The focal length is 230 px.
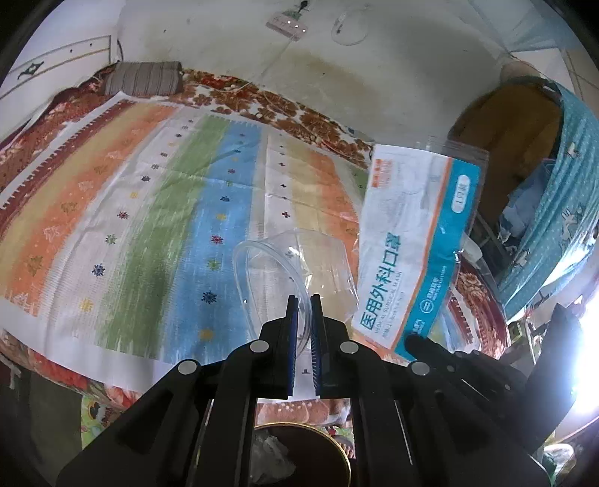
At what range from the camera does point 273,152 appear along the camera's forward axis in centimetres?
70.3

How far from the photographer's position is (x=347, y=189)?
2.579ft

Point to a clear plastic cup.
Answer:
(296, 270)

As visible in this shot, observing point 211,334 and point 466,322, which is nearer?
point 211,334

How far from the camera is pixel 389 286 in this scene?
0.19m

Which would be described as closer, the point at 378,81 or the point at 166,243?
the point at 166,243

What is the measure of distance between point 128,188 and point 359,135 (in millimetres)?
1137

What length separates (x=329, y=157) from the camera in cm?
91.6

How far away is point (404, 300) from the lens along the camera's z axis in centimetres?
17.9

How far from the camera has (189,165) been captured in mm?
490

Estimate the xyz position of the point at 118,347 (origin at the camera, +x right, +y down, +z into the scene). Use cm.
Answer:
(-23.8, 12.8, 20.3)

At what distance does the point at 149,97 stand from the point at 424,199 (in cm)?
103.7

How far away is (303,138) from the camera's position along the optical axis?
3.009 ft

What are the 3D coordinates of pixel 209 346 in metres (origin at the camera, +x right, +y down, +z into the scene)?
(-0.127, 0.135, 0.274)

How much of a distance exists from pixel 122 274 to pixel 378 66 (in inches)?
51.95

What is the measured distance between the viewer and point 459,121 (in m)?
1.03

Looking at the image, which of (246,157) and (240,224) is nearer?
(240,224)

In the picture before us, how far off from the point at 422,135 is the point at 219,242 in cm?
135.4
